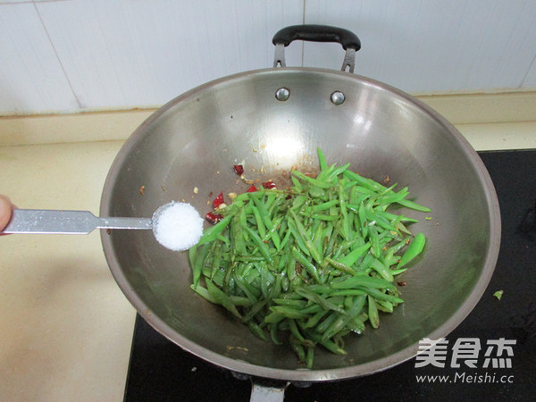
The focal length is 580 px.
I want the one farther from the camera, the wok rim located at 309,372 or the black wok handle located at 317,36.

That would be the black wok handle.

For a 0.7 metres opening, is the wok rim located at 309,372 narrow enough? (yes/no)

yes

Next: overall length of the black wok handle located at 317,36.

Estimated 0.08 metres.

